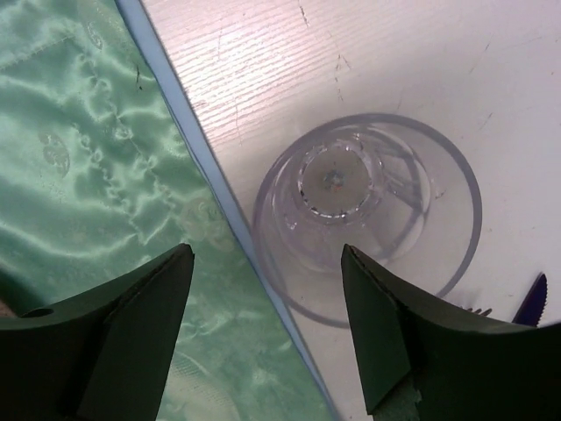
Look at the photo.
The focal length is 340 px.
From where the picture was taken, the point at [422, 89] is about 7.5 inches away.
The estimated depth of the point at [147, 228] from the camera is 8.6 inches.
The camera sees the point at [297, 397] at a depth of 10.2 inches.
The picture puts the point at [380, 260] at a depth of 8.8 inches.
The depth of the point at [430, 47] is 7.3 inches.
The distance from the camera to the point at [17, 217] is 8.5 inches.
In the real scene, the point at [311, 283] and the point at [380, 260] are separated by 1.9 inches, point to point.
